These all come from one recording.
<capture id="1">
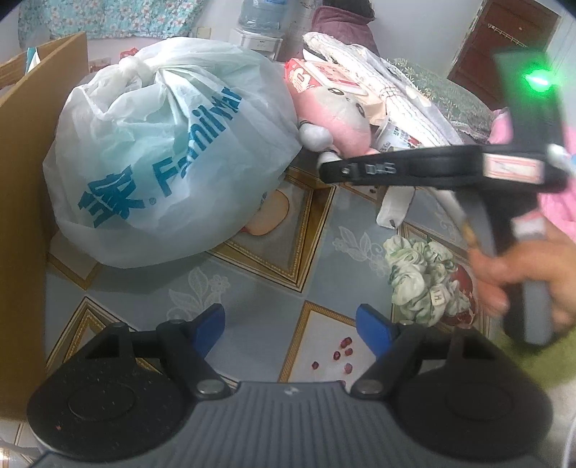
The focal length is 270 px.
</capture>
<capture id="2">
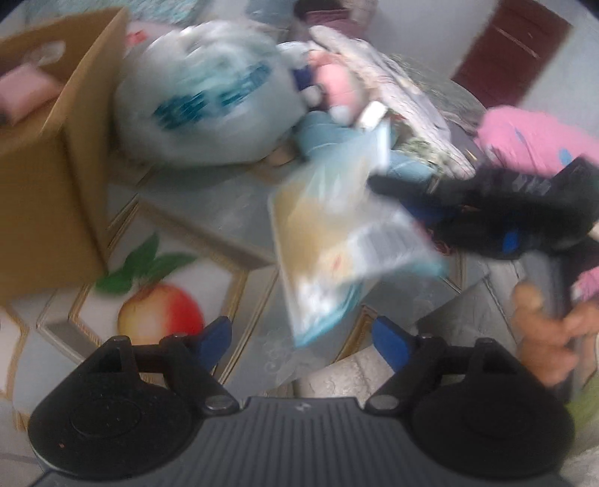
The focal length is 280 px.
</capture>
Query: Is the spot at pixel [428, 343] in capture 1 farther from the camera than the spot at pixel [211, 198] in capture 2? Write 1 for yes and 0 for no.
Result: 0
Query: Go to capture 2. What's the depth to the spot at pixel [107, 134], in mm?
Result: 182 mm
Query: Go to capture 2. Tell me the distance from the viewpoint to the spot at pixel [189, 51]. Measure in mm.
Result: 180 mm
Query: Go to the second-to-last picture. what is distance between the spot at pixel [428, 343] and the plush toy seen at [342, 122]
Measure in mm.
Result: 229 mm
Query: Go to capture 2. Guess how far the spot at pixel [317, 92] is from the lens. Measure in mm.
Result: 312 mm
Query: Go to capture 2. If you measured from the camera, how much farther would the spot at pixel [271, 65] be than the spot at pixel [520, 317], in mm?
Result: 102 mm
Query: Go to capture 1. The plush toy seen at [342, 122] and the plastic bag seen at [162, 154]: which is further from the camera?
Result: The plush toy
